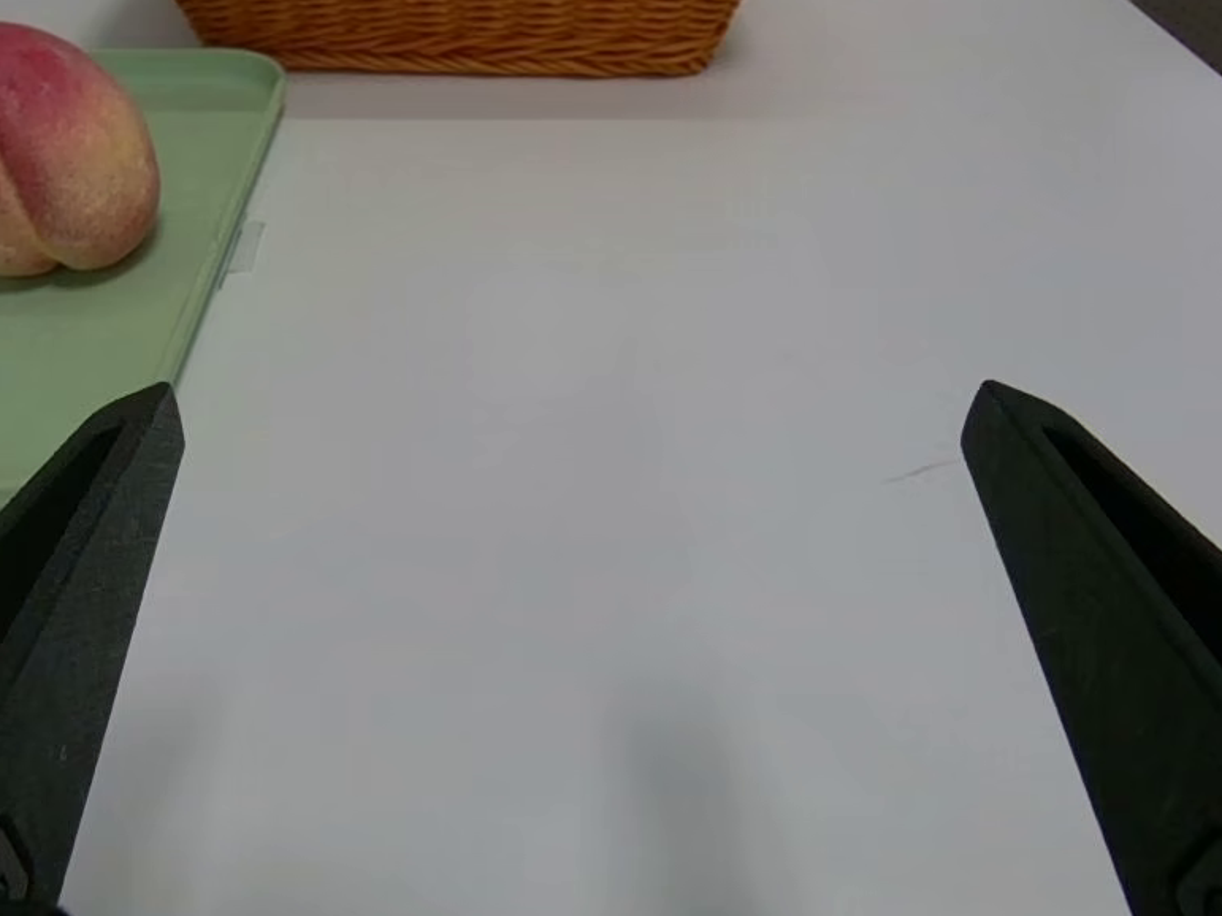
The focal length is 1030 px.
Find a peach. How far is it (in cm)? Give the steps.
Pixel: (24, 130)
Edge pixels: (15, 24), (40, 273)
Size in pixels = sqrt((40 - 15)^2 + (273 - 24)^2) = 250 px
Actual size: about 7.1 cm
Depth = focal length * actual size / size in pixels = 1030 * 7.1 / 250 = 29.3 cm
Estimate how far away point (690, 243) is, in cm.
34.9
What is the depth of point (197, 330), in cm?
31.1
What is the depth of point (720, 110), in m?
0.426
